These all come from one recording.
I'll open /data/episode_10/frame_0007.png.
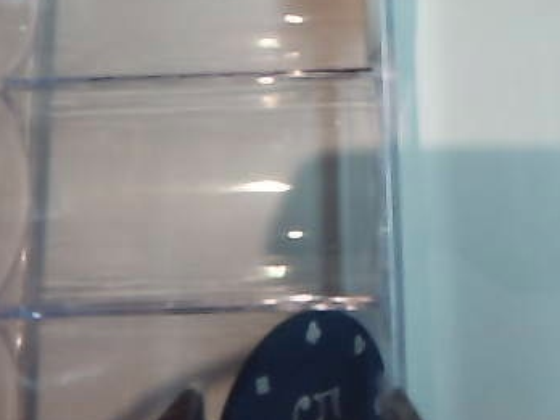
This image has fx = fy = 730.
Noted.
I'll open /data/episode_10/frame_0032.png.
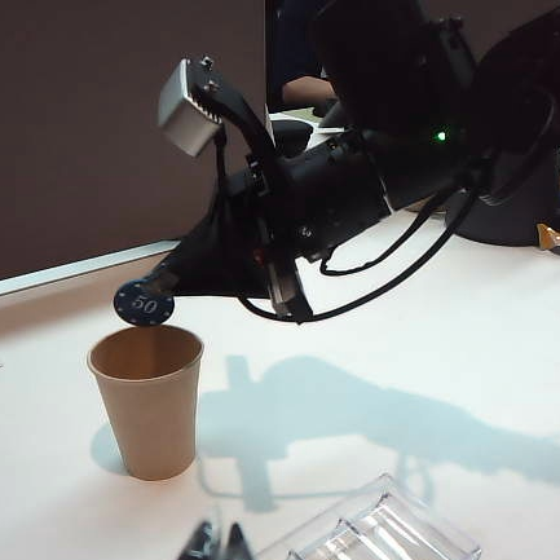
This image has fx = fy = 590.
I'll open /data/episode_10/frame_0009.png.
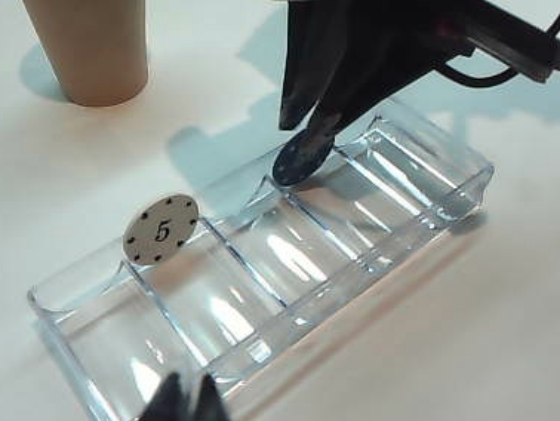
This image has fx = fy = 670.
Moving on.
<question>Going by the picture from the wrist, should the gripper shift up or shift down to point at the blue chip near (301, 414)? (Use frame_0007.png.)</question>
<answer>Down.</answer>
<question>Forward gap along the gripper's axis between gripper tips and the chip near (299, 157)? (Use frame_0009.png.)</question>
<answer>8.5 in.</answer>
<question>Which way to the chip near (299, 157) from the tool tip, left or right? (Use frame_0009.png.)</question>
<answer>Right.</answer>
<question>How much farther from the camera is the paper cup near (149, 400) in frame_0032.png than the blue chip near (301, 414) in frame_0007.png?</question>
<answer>10.5 in.</answer>
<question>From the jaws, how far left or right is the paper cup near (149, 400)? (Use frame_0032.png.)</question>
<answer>2.9 in left.</answer>
